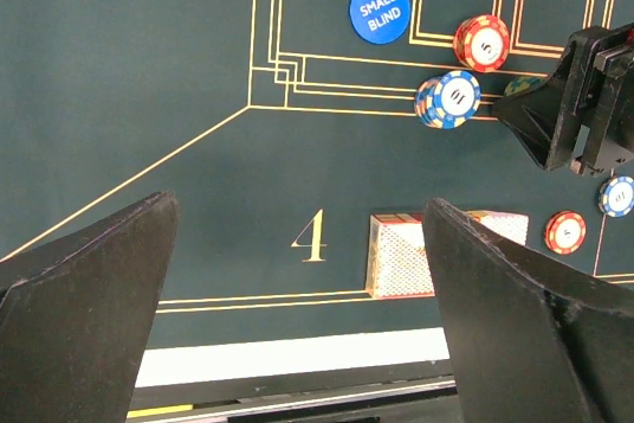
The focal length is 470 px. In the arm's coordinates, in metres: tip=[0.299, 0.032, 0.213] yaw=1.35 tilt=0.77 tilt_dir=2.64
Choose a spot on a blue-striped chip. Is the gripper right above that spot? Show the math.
Blue-striped chip: at (619, 192)
Going straight down, the gripper lands at: (239, 134)
Offset right in the picture ≈ 0.354 m
Offset up in the picture ≈ -0.060 m
Picture right, in the arm's axes = (cos(yaw), sin(yaw)) = (cos(1.35), sin(1.35)) = (0.219, 0.976)
Picture up, in the arm's axes = (-sin(yaw), cos(yaw)) = (-0.976, 0.219)
Move = offset right × picture right + offset up × picture up = 0.354 × (0.219, 0.976) + (-0.060) × (-0.976, 0.219) = (0.136, 0.332) m
Target = tip + move = (0.299, 0.032) + (0.136, 0.332) = (0.435, 0.364) m
Distance to move = √(0.136² + 0.332²) = 0.359 m
Lined up (within 0.02 m)? 0.359 ≥ 0.02, so no
